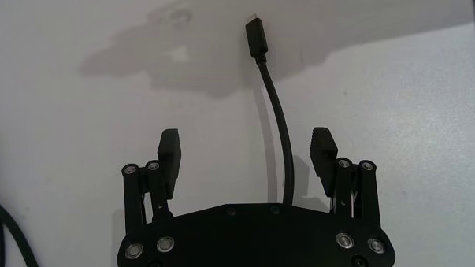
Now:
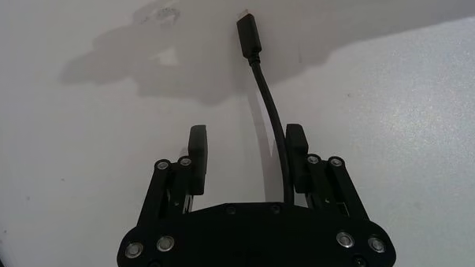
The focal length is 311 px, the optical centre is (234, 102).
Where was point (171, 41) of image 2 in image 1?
[183, 40]
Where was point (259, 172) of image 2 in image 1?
[261, 161]
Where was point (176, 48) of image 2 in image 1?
[187, 47]
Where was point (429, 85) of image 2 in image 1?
[419, 86]
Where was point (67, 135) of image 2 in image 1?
[84, 123]
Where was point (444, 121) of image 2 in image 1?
[431, 119]
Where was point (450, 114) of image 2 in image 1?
[437, 113]
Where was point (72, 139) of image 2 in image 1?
[88, 127]
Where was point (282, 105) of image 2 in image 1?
[284, 101]
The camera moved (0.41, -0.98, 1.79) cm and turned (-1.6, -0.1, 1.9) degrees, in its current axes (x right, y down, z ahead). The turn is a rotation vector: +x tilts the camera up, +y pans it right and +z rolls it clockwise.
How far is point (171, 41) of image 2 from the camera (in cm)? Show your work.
Match in image 1: (183, 40)
Lens distortion: small
Corrected for the turn = (183, 40) rotated by (1.6, 0.1, -1.9) degrees = (181, 33)
Parallax in x = 181 − 171 = 10 px
Pixels from centre = 181 − 234 = -53 px
Depth = (focal length × move right − pixels from centre × move ahead) ÷ parallax = (311 × 0.41 − (-53) × 1.79) ÷ 10 = (127.51 − (-94.87)) ÷ 10 = 222.38 ÷ 10 = 22.2 cm
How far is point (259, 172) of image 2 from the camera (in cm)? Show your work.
Match in image 1: (261, 161)
Lens distortion: small
Corrected for the turn = (261, 161) rotated by (1.6, 0.1, -1.9) degrees = (263, 151)
Parallax in y = 151 − 172 = -21 px
Pixels from centre = 151 − 102 = 49 px
Depth = (focal length × move down − pixels from centre × move ahead) ÷ parallax = (311 × (-0.98) − 49 × 1.79) ÷ (-21) = (-304.78 − 87.71) ÷ (-21) = -392.49 ÷ (-21) = 18.7 cm
